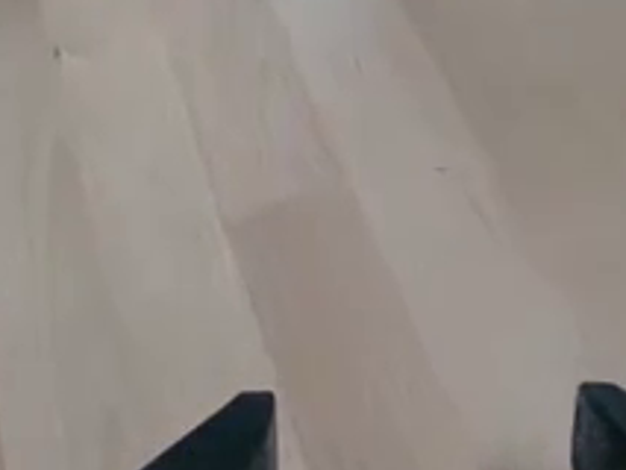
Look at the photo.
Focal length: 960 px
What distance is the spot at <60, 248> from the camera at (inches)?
14.0
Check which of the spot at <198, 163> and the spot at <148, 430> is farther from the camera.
spot at <198, 163>
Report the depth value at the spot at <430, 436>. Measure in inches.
11.3
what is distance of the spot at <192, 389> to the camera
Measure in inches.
12.3
